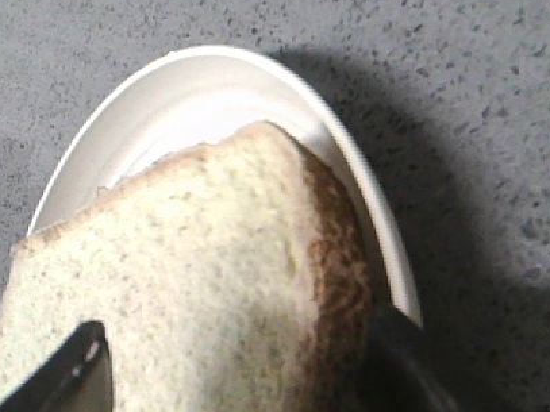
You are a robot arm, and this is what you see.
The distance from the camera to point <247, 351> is 13.1 centimetres.
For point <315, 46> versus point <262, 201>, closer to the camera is point <262, 201>.
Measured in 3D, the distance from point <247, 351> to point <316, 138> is 6.3 centimetres.
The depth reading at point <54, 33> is 34.7 centimetres.
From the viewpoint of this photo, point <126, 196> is 17.7 centimetres away.
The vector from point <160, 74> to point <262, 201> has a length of 9.5 centimetres.
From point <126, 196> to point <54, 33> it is 20.7 centimetres.
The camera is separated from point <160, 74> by 21.8 centimetres.
